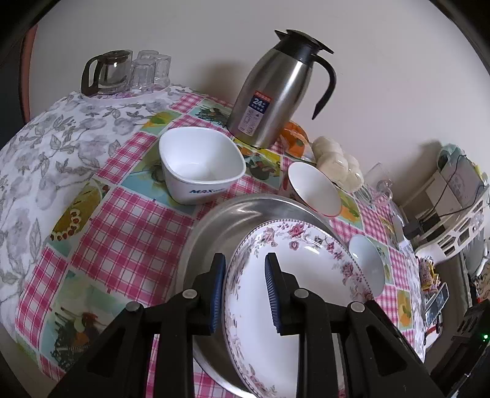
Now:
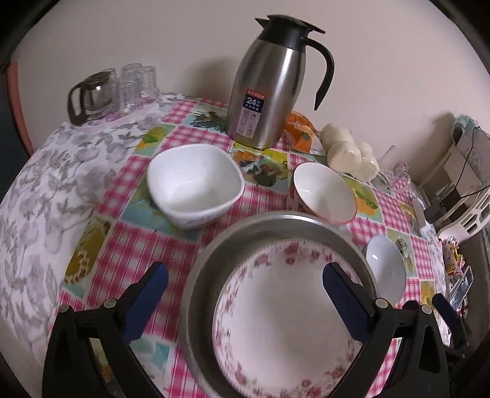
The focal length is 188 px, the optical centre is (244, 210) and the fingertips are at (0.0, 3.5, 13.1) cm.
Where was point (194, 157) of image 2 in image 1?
[202, 139]
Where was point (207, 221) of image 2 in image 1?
[207, 195]
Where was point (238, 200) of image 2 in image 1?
[235, 186]
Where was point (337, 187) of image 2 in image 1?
[325, 188]
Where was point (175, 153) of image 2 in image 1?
[185, 131]
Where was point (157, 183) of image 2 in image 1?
[166, 153]
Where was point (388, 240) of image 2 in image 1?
[370, 243]
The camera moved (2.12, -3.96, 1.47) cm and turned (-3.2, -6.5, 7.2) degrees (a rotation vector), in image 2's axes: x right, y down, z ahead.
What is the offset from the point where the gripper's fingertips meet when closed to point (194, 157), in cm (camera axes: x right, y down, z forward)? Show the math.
In image 1: (202, 139)
Lens distortion: too large to triangulate
Depth by eye: about 24.6 cm
Right of the camera: about -6.8 cm
Down from the camera: about -7.3 cm
Offset = (right, down, depth) - fingertips = (-6.8, -7.3, 24.6) - (0.0, 3.5, 13.1) = (-6.8, -10.8, 11.5) cm
Between the fingers? no
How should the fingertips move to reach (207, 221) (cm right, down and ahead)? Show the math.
In image 1: (207, 195)
Lens distortion: small
With the camera's turn undone = (207, 195) rotated by (3.2, 6.5, -7.2) degrees = (226, 188)
Parallax in y = 188 - 221 = -33 px
Pixels from centre = 188 - 210 = -22 px
Depth = (focal length * move down - pixels from centre * move ahead) / parallax = (188 * (-3.96) - (-22) * 1.47) / (-33) = (-744.48 - (-32.34)) / (-33) = -712.14 / (-33) = 21.6 cm
Right of the camera = (x - centre x) * depth / focal length = (207 - 244) * 21.6 / 188 = -4.3 cm
Down from the camera = (y - centre y) * depth / focal length = (221 - 210) * 21.6 / 188 = 1.3 cm
Offset = (right, down, depth) - fingertips = (-4.3, 1.3, 21.6) - (0.0, 3.5, 13.1) = (-4.3, -2.2, 8.5) cm
Between the fingers? no
